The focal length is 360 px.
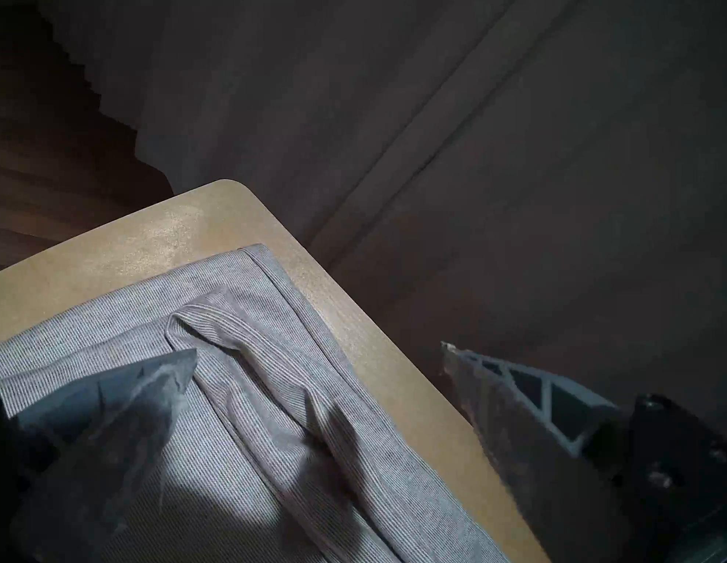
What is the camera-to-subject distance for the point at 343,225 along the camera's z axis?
88.5cm

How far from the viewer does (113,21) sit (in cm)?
87.2

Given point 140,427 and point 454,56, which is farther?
point 454,56

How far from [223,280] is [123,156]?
1215 millimetres

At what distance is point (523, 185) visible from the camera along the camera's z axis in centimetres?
65.6

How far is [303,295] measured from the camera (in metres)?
0.244

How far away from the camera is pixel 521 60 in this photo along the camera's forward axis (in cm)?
54.9

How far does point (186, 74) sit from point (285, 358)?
0.999 meters

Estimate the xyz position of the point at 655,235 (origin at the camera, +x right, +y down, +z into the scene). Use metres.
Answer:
(0.518, -0.076, 0.591)

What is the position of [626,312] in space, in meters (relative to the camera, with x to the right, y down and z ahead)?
(0.520, 0.065, 0.682)

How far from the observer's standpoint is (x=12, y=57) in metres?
0.953

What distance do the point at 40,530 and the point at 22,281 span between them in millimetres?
179

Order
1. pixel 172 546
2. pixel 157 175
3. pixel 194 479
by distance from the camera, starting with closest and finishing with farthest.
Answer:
pixel 172 546, pixel 194 479, pixel 157 175

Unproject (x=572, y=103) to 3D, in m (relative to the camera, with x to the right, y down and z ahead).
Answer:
(0.350, -0.289, 0.551)

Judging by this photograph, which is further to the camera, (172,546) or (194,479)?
(194,479)

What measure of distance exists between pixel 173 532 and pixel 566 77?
28.44 inches

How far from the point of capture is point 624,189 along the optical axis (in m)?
0.580

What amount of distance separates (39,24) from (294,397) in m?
2.019

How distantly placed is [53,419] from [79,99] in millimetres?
1570

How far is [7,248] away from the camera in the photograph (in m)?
0.735

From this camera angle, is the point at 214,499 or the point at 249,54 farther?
the point at 249,54

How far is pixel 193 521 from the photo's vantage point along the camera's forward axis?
0.488 ft

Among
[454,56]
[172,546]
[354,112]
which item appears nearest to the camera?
[172,546]
